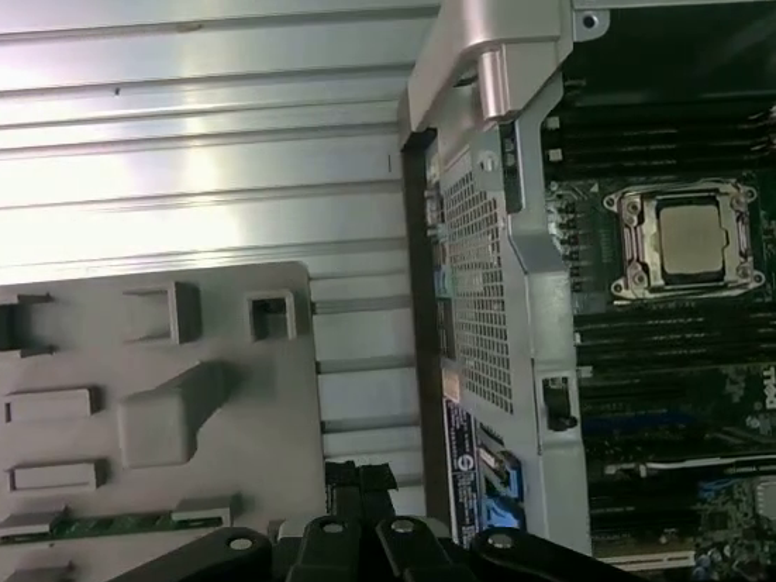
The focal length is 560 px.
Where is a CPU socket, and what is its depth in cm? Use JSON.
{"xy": [686, 231], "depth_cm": 35.6}
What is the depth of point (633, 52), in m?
0.283
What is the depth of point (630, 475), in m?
0.298
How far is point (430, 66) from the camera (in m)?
0.268
